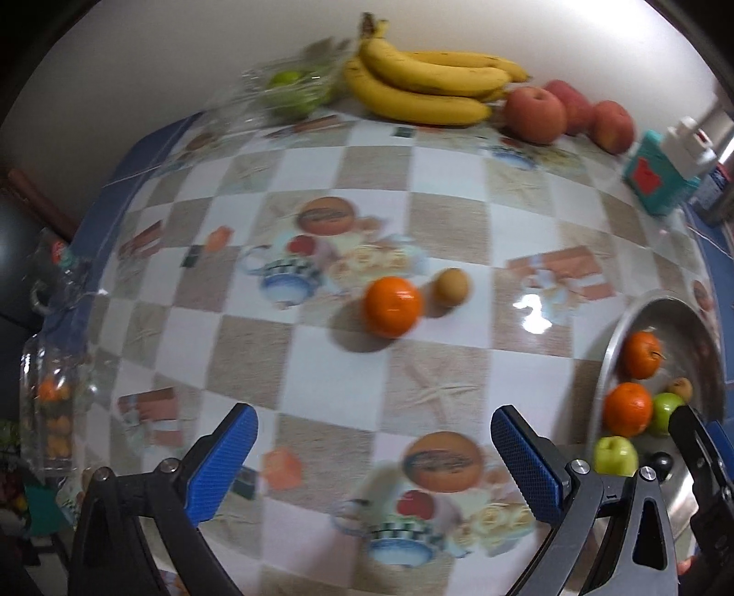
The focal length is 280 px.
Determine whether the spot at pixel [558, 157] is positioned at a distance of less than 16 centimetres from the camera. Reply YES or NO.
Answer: NO
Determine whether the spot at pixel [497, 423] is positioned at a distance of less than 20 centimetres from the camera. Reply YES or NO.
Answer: YES
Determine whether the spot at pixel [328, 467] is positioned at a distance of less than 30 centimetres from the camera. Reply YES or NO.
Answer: YES
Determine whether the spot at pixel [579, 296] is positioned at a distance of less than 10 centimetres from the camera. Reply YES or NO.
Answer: NO
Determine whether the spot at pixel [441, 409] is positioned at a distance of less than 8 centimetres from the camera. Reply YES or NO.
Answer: NO
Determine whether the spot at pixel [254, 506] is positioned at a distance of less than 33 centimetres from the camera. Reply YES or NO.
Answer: YES
